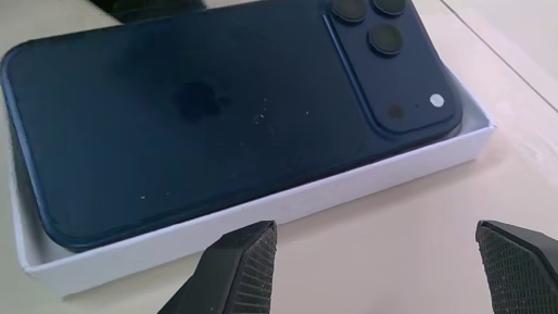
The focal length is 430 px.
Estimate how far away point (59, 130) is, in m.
0.139
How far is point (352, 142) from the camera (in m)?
0.164
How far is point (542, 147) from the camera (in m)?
0.208
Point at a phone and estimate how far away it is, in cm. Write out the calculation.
Location: (353, 92)
Edge pixels: (23, 156), (427, 35)
Size in pixels = sqrt((427 - 23)^2 + (156 - 35)^2) = 422 px
Actual size: about 16.1 cm
Depth = focal length * actual size / size in pixels = 430 * 16.1 / 422 = 16.4 cm
